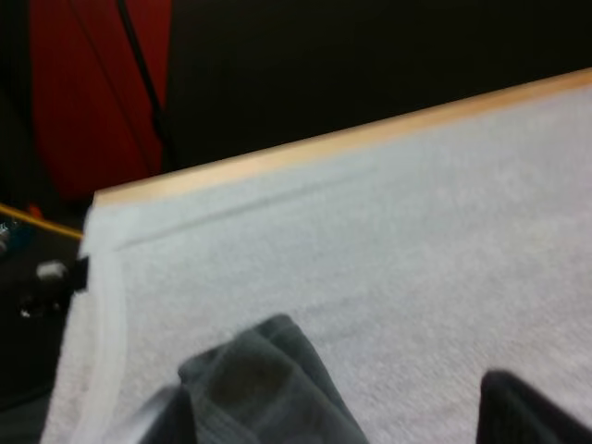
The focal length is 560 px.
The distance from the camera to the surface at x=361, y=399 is 18 inches.
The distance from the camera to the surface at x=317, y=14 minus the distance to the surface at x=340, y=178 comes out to 12 inches.
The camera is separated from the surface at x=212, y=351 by 19 inches.
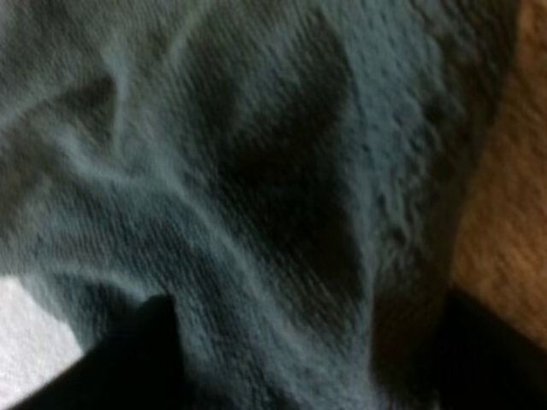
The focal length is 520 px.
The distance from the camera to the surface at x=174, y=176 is 6 inches.
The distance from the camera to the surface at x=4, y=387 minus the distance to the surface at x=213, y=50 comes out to 2 inches.
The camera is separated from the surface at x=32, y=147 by 8 inches.
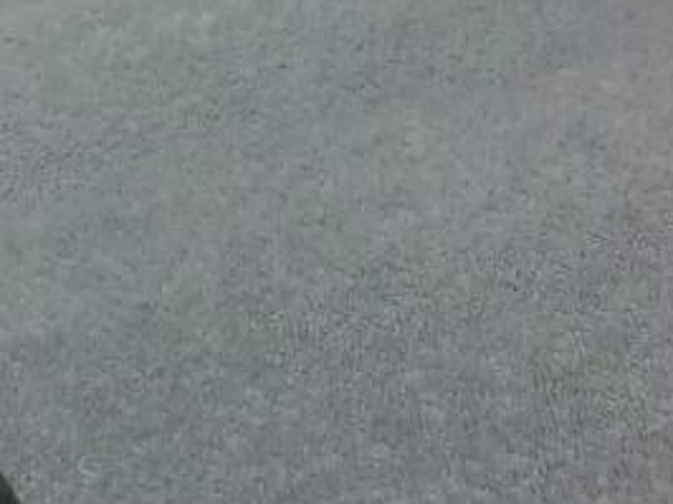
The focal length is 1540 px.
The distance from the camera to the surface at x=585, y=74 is 18 inches.
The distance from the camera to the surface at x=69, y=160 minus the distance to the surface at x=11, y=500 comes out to 4 inches.
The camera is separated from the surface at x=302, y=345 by 15 inches.
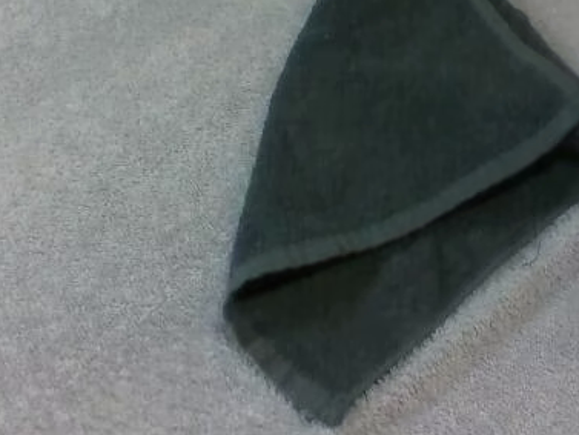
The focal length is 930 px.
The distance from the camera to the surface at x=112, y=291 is 17 inches.
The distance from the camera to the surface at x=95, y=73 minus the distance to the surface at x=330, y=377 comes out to 4 inches.
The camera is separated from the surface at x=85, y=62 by 20 inches.
